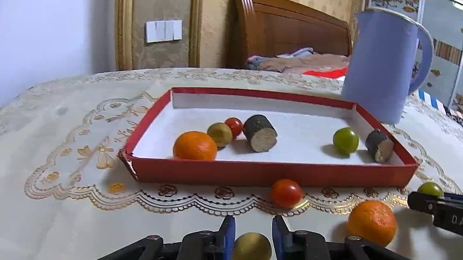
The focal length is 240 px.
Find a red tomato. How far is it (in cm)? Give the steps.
Position in the image: (286, 194)
Endpoints: (274, 182), (296, 204)
Size in pixels = √((296 − 274)² + (204 − 182)²) = 31 px
Actual size ≈ 2.7 cm
Depth = focal length × actual size / size in pixels = 240 × 2.7 / 31 = 20.9 cm
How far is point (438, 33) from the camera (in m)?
2.258
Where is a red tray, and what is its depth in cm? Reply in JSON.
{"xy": [304, 155], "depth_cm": 28.8}
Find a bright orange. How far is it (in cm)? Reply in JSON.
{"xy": [372, 220], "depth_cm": 17.0}
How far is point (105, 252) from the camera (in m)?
0.147
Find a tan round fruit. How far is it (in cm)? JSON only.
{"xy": [253, 249], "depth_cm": 13.5}
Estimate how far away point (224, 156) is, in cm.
27.0
